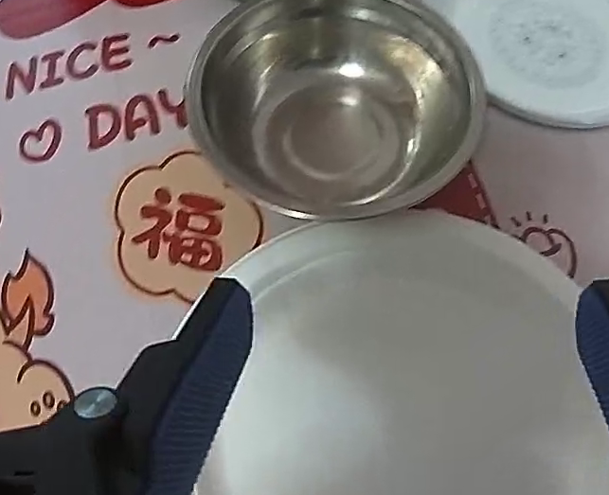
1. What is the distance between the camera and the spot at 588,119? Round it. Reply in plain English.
Roughly 33 centimetres from the viewpoint.
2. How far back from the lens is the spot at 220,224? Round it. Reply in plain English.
I'd say 31 centimetres.
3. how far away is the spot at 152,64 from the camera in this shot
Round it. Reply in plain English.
Somewhere near 35 centimetres.
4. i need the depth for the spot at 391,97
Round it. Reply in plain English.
Its depth is about 33 centimetres.
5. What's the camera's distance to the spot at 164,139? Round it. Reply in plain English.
It's roughly 33 centimetres from the lens.
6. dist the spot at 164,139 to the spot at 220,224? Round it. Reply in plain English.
About 7 centimetres.
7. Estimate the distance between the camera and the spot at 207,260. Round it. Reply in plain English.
It's 30 centimetres away.
